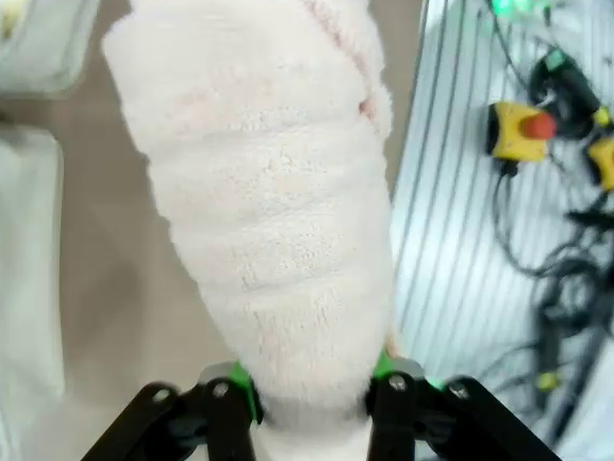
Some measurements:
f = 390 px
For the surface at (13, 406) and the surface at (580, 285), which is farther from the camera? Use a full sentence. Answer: Between the surface at (13, 406) and the surface at (580, 285), the object deeper in the scene is the surface at (580, 285).
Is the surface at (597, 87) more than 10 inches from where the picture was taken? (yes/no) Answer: Yes
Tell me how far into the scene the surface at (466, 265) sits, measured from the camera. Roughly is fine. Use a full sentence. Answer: The surface at (466, 265) has a depth from the camera of 22 inches.
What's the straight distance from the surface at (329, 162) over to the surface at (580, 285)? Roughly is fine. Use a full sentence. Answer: Taking depth into account, the surface at (329, 162) and the surface at (580, 285) are 28 inches apart.
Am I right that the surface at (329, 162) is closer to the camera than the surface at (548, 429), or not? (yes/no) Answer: Yes
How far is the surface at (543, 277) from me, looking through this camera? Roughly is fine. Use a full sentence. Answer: Relative to the camera, the surface at (543, 277) sits at a depth of 23 inches.
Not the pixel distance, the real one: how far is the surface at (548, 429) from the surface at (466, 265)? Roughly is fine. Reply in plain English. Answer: Straight-line distance, the surface at (548, 429) to the surface at (466, 265): 19 inches.
